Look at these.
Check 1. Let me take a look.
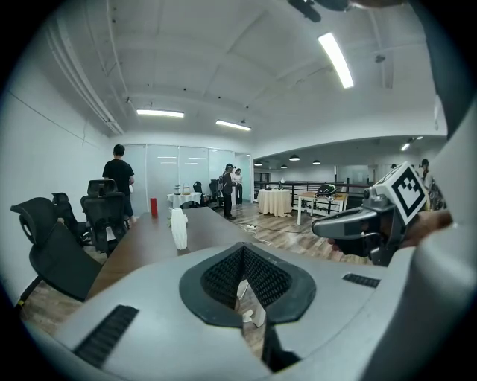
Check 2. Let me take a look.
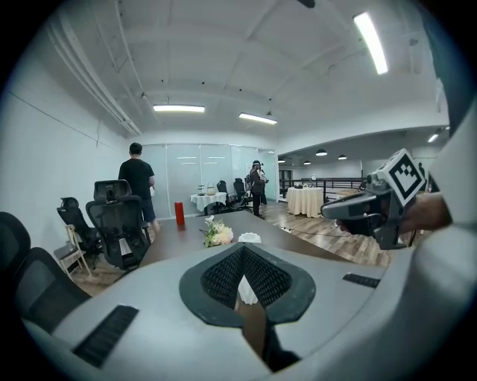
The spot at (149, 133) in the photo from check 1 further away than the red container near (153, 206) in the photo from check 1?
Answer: Yes.
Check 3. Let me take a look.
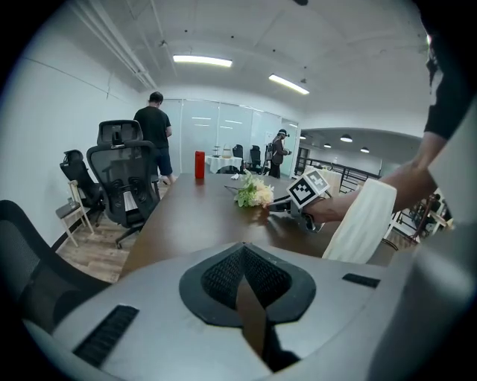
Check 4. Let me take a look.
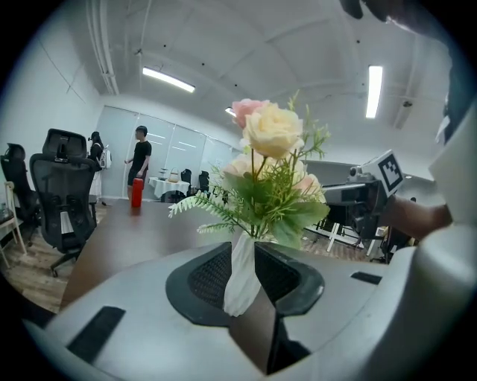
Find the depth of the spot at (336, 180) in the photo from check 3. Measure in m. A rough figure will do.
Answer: 2.3 metres.
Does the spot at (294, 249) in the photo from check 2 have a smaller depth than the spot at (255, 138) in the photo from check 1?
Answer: Yes.
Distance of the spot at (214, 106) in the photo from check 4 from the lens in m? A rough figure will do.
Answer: 3.5 metres.
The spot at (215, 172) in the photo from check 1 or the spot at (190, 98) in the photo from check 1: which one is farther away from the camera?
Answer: The spot at (215, 172) in the photo from check 1.
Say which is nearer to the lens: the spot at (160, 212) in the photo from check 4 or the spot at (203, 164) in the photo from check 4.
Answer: The spot at (160, 212) in the photo from check 4.
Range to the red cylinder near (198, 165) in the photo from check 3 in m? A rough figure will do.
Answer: 0.7 metres.
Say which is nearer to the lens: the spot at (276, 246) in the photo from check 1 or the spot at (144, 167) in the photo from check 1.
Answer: The spot at (276, 246) in the photo from check 1.
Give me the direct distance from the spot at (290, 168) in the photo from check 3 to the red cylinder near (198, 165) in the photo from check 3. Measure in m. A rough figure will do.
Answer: 4.6 metres.
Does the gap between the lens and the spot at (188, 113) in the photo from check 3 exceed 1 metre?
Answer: Yes.
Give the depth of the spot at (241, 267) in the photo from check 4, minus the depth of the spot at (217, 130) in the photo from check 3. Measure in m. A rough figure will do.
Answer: -3.0 metres.
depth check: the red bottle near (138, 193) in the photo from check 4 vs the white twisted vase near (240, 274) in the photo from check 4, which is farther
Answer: The red bottle.
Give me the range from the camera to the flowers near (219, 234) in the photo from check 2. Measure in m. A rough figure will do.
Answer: 0.5 metres.
